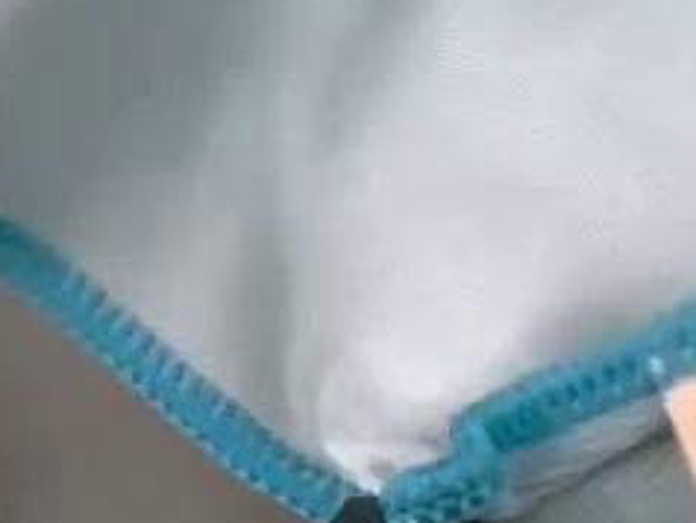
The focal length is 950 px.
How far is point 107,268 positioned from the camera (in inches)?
5.20

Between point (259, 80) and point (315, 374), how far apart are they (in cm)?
3.8

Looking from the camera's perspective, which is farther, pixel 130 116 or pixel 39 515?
pixel 39 515

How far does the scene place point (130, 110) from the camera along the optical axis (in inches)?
5.07

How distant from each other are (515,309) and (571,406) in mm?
13

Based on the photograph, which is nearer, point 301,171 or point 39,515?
point 301,171

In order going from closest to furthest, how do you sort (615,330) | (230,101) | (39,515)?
(615,330) < (230,101) < (39,515)

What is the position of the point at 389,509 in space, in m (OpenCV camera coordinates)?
(0.004, 0.026, 0.098)

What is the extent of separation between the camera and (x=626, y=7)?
103 millimetres

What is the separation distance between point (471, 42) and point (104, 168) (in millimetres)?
52

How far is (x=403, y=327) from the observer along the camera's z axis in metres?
0.11

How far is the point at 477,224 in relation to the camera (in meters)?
0.11

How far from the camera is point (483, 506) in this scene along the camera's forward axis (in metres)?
0.10

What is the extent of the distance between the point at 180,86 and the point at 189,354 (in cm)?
3.5

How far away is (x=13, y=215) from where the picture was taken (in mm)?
132

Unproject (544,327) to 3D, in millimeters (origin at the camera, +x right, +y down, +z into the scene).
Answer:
(22, 7, 106)

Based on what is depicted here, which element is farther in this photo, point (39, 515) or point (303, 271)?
point (39, 515)

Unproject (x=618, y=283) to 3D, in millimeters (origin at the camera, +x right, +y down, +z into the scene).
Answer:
(29, 3, 103)

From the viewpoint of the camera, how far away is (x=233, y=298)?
127 mm

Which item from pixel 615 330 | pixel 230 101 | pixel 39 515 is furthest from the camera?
pixel 39 515

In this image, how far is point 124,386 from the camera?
0.14 meters

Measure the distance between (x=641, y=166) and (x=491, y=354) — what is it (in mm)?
25

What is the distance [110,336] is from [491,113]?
57 mm
